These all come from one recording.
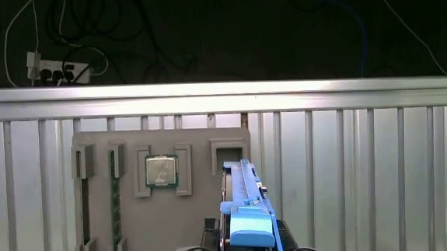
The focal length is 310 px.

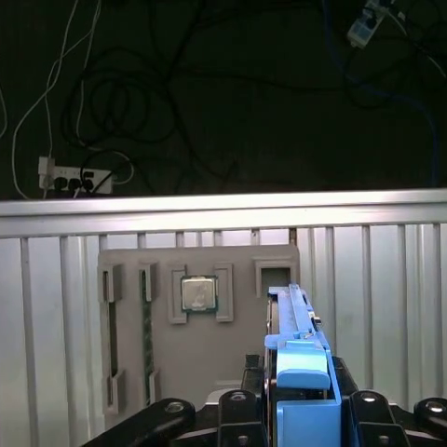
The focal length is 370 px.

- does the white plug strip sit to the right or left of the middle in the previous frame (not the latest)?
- left
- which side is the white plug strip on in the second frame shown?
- right
